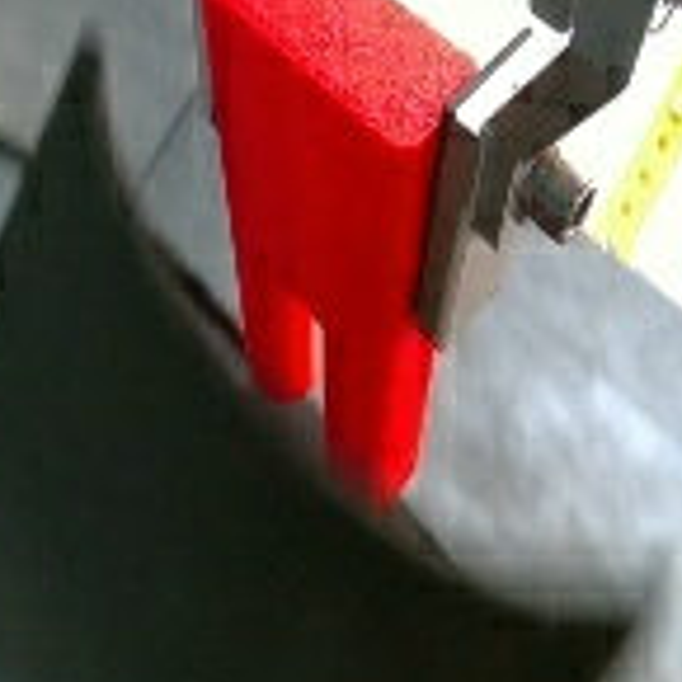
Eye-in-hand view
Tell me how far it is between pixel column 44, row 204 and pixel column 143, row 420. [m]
0.041 metres

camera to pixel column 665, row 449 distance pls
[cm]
36.2 centimetres

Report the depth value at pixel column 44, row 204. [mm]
135 millimetres

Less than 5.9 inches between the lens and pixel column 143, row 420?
yep

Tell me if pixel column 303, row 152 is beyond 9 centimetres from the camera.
yep

